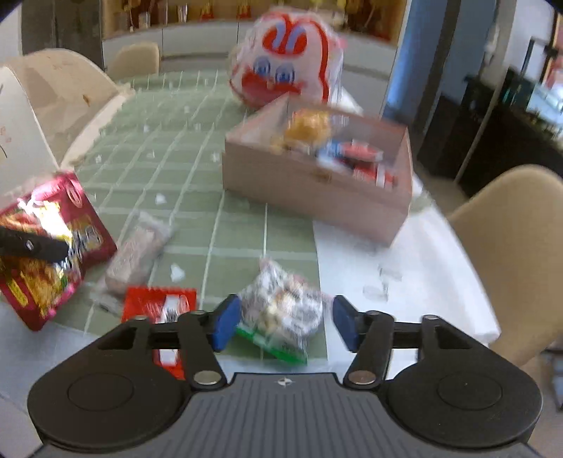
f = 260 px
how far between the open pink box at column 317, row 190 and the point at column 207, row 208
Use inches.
about 4.7 in
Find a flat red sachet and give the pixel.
column 160, row 305
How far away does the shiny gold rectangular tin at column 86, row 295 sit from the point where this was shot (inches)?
no shiny gold rectangular tin visible
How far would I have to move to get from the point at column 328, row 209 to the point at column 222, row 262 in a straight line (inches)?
about 4.7 in
